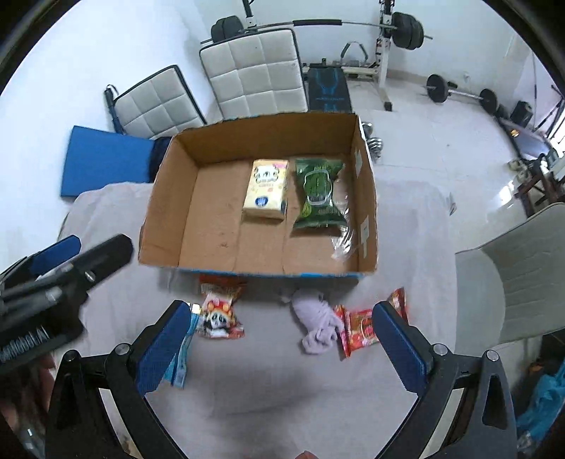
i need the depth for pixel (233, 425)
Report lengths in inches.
11 inches
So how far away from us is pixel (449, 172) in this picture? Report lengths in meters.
0.97 meters
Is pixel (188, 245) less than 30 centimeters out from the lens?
Nope
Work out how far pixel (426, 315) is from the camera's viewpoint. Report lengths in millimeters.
281 millimeters
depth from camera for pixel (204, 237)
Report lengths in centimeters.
38 centimeters
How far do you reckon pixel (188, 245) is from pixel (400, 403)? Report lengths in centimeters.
47 centimeters
